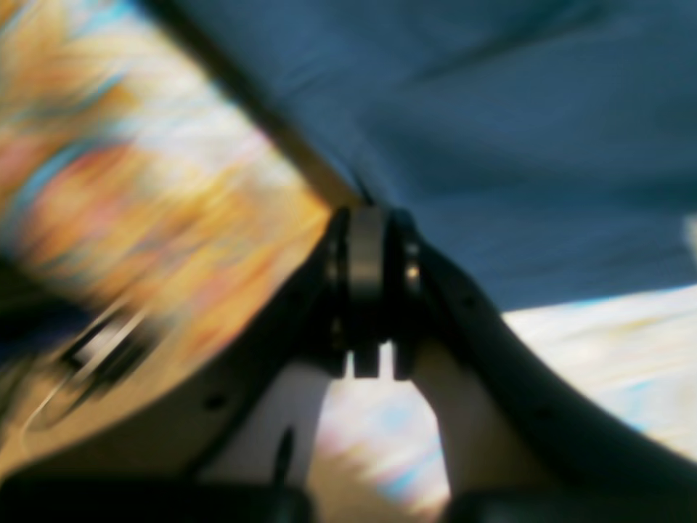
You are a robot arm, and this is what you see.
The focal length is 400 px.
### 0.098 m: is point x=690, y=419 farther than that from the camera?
yes

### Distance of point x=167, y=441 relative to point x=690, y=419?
0.218 m

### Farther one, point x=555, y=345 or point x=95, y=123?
point x=555, y=345

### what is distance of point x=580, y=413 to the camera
0.054 m

